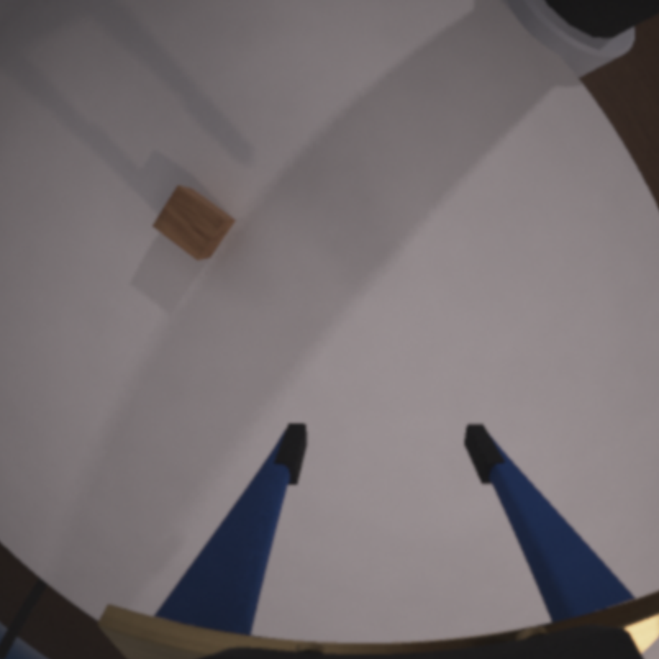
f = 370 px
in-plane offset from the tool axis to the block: Left 93 mm / up 83 mm
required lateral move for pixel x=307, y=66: Left
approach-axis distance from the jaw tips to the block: 57 mm
